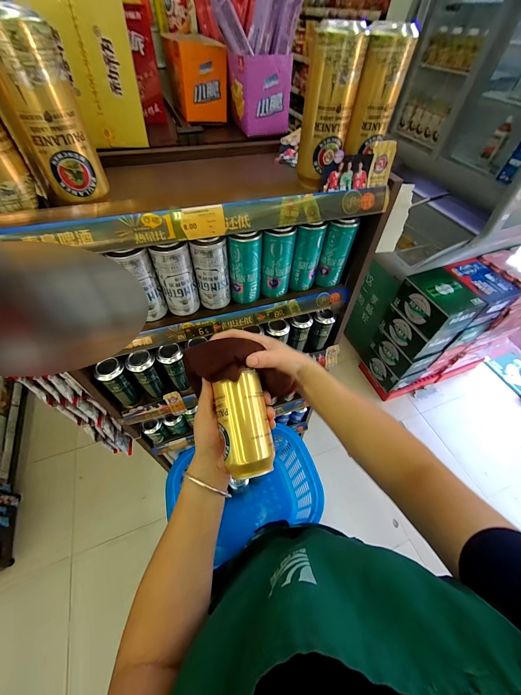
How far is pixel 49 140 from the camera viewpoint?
284 mm

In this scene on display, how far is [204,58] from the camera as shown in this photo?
0.485 m

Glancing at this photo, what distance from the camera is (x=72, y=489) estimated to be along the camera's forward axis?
1362mm

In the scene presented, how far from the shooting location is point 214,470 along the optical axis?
345 mm

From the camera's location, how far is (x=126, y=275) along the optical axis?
0.491m

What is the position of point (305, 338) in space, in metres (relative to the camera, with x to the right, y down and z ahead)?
(0.124, -0.024, 0.714)

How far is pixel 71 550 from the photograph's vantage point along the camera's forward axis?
1.223 m

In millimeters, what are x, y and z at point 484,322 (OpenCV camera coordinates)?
(1128, -125, 1298)

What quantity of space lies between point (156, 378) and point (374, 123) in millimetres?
652

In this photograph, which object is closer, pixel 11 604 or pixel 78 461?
pixel 11 604

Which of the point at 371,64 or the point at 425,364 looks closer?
the point at 371,64

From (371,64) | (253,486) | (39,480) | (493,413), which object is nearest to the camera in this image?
(371,64)

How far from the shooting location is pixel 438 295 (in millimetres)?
1165

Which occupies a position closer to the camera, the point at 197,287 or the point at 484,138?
the point at 197,287

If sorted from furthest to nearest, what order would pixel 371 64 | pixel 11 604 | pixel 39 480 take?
pixel 39 480
pixel 11 604
pixel 371 64

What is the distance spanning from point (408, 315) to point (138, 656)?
56.32 inches

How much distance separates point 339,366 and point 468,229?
1.111 meters

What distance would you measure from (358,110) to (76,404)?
76.3 cm

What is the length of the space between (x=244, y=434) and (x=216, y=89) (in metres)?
0.667

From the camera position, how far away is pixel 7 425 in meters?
1.444

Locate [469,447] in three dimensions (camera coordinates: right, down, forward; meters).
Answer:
(1.320, 0.629, 1.622)

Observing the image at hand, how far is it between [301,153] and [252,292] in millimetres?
249

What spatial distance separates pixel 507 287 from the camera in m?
1.195
